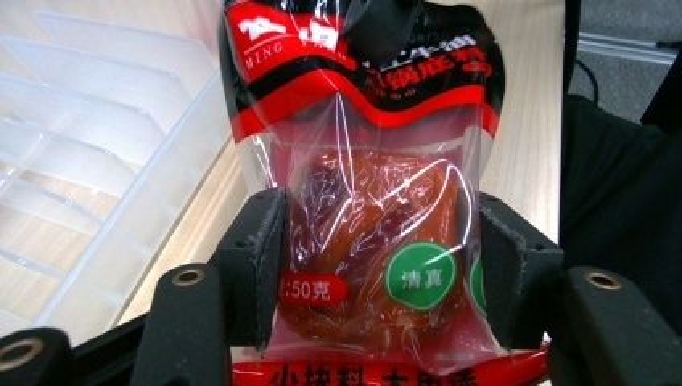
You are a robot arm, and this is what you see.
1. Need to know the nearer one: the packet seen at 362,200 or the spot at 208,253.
packet seen at 362,200
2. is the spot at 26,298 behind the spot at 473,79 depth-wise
Yes.
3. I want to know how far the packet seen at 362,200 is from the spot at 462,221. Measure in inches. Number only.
1.0
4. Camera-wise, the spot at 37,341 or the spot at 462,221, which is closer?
spot at 37,341
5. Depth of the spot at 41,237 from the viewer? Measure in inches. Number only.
8.0
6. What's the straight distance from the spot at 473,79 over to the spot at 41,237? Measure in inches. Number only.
9.7
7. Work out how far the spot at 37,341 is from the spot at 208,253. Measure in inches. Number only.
5.5
